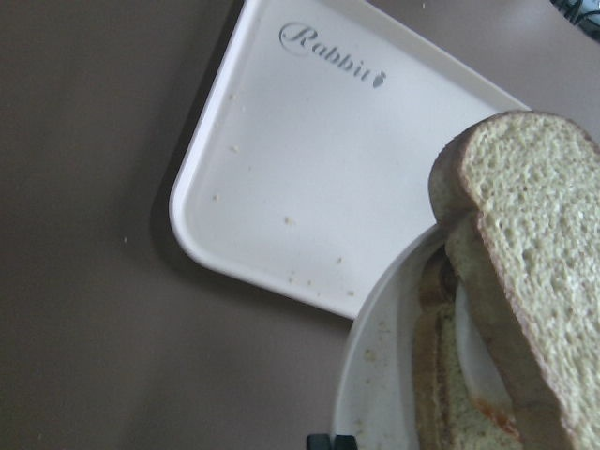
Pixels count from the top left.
[request] I want the one farther from the camera, the spot at pixel x=168, y=296 or the spot at pixel x=576, y=367.
[reply] the spot at pixel x=168, y=296
[request] So how far is the spot at pixel x=576, y=367 from the spot at pixel x=397, y=150?
[reply] ~210 mm
[request] How do the spot at pixel x=426, y=254 and the spot at pixel x=397, y=150 compare, which is closer to the camera?
[reply] the spot at pixel x=426, y=254
[request] The spot at pixel x=326, y=99 closer than 200 mm to the lens?
[reply] no
[request] Quick one: depth of the spot at pixel x=33, y=408?
[reply] ~208 mm
[request] How far from the spot at pixel x=426, y=254 is the spot at pixel x=33, y=408?
[reply] ~198 mm
[request] Give the depth of the spot at pixel x=265, y=247 relative to the camera.
[reply] ~269 mm
[request] Please estimate how far the spot at pixel x=168, y=296 lies from the spot at pixel x=265, y=247.
[reply] ~64 mm
